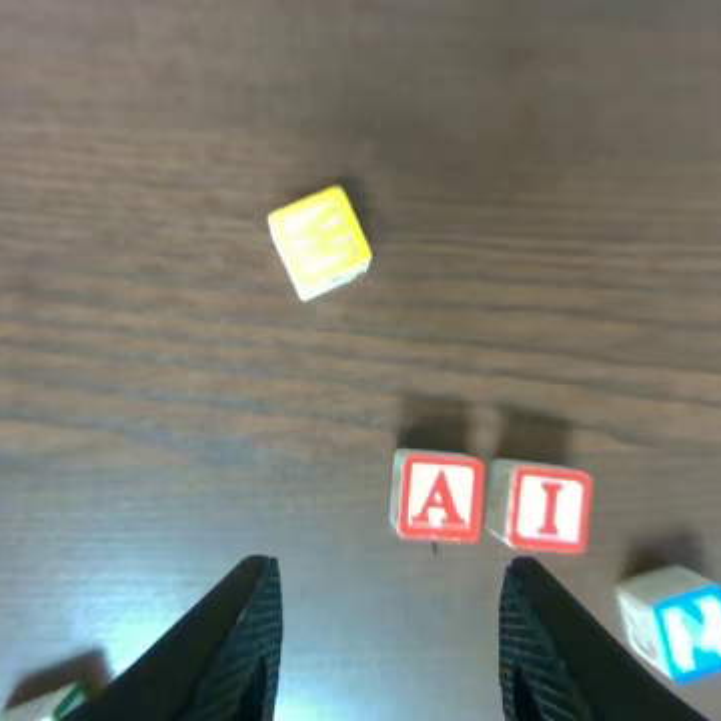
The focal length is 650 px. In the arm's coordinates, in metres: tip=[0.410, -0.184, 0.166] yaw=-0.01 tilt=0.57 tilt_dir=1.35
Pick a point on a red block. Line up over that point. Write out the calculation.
Red block: pixel (441, 479)
Spot straight below the gripper: (325, 484)
Error right in the image ≈ 0.040 m
Error up in the image ≈ 0.004 m
Image right, in the arm's axes = (cos(yaw), sin(yaw)) = (cos(-0.01), sin(-0.01)) = (1.000, -0.010)
Image up, in the arm's axes = (-sin(yaw), cos(yaw)) = (0.010, 1.000)
Move = error right · image right + error up · image up = 0.040 · (1.000, -0.010) + 0.004 · (0.010, 1.000) = (0.040, 0.004) m
Target = tip + move = (0.410, -0.184) + (0.040, 0.004) = (0.450, -0.180) m
Distance to move = √(0.040² + 0.004²) = 0.040 m
Lined up already (within 0.02 m)? 0.040 ≥ 0.02, so no
